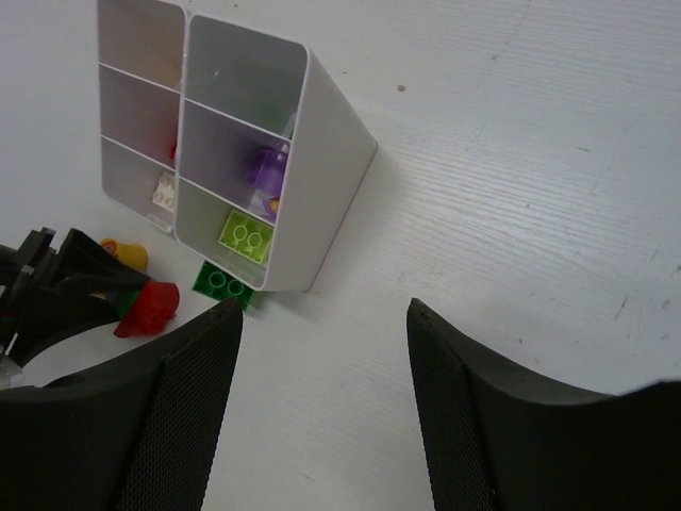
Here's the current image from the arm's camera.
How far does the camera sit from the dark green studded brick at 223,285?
About 34.6 centimeters.
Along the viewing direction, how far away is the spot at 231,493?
About 36.2 centimeters.
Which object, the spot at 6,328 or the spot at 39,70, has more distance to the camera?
The spot at 39,70.
